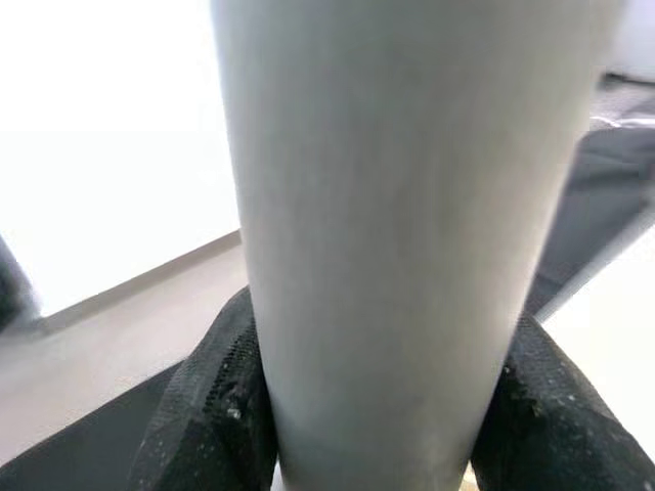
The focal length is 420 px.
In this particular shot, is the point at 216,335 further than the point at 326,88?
Yes

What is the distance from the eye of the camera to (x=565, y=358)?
6.2cm

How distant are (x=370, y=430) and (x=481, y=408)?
1.8 cm

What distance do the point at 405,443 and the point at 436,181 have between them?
3.7cm

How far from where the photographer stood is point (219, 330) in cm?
6.7

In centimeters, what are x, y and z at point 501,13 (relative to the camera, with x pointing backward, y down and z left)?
(-3.9, -2.2, -1.7)

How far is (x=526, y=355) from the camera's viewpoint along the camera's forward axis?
62 mm

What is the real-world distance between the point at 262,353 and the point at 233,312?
0.45 inches

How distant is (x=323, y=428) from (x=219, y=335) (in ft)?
0.071

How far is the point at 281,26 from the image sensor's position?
1.63 inches

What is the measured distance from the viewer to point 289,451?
0.067m

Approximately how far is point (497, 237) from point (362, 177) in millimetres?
20

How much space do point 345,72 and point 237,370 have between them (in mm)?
44

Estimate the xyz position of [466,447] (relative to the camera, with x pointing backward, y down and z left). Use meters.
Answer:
(-0.064, 0.032, -0.021)

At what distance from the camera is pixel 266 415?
0.064 m

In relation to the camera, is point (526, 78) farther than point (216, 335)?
No

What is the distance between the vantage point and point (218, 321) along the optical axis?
6.9 centimetres

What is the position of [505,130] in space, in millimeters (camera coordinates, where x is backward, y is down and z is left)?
(-45, -13, -19)

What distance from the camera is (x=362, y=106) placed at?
0.043 m

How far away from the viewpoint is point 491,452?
0.064m
